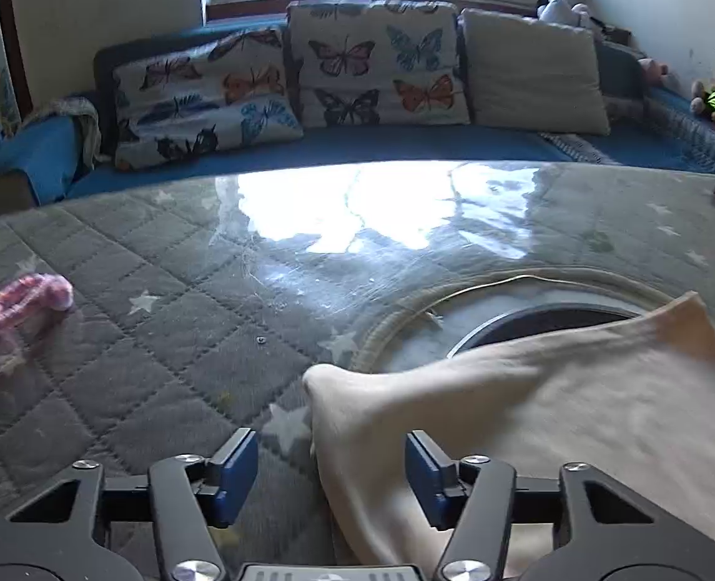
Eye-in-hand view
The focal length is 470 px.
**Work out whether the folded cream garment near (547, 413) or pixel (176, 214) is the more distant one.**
pixel (176, 214)

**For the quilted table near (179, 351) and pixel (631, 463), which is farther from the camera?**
the quilted table near (179, 351)

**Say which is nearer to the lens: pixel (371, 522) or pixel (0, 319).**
pixel (371, 522)

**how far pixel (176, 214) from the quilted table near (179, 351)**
168 mm

